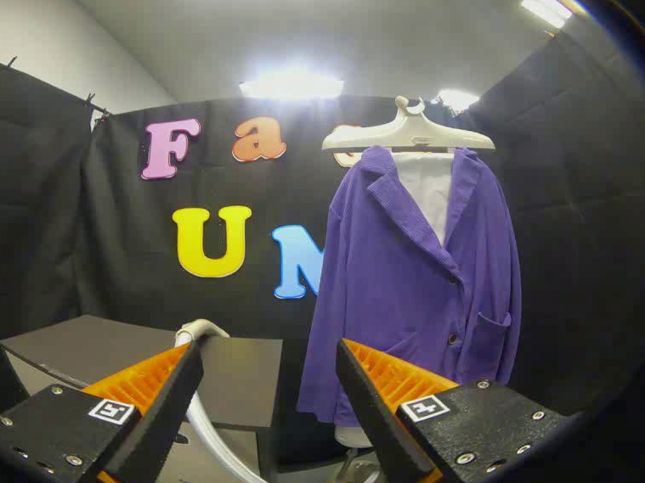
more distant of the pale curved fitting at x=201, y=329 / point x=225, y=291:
point x=225, y=291
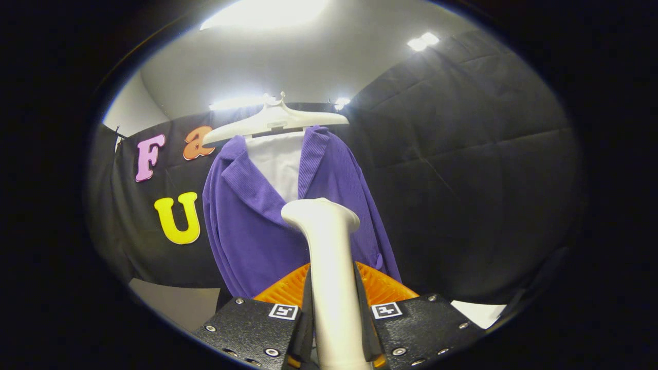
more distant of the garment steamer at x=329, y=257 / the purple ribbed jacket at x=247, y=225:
purple ribbed jacket
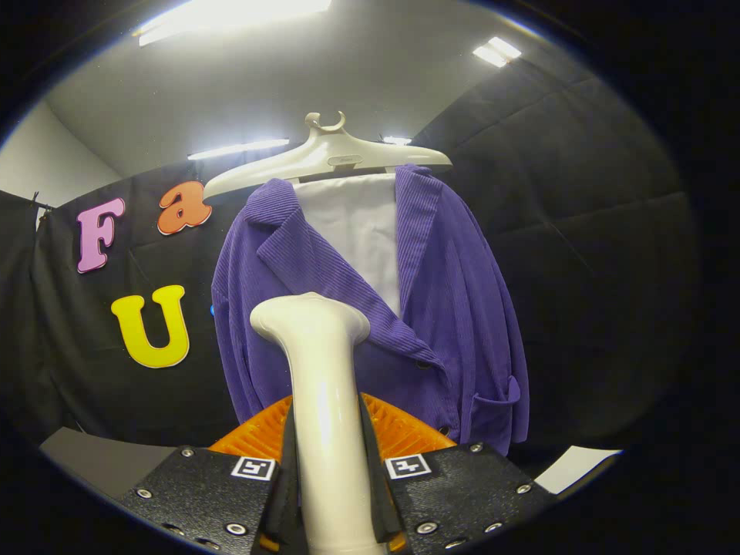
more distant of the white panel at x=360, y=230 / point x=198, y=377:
point x=198, y=377
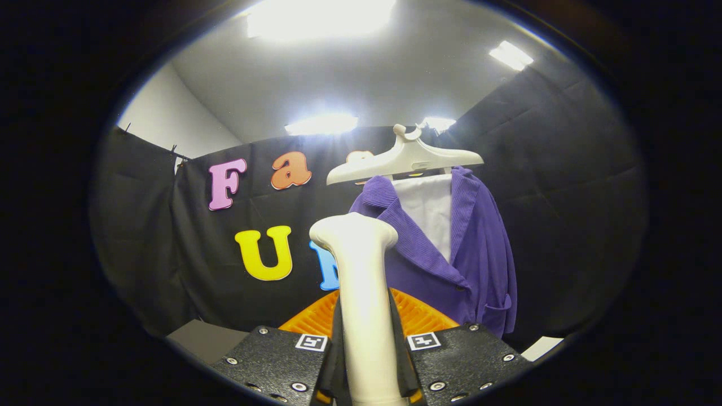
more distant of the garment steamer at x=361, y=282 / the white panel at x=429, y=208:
white panel
